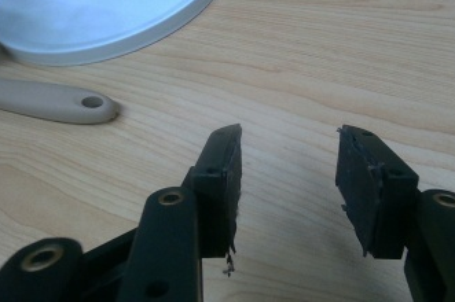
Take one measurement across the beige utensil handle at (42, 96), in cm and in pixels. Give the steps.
Physical size ≈ 2.3 cm
Edge pixels: (40, 117), (45, 82)
Size in the image = √((45 - 40)² + (117 - 82)²) = 35 px
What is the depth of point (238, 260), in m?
0.131
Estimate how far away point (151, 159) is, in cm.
16.6
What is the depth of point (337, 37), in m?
0.205
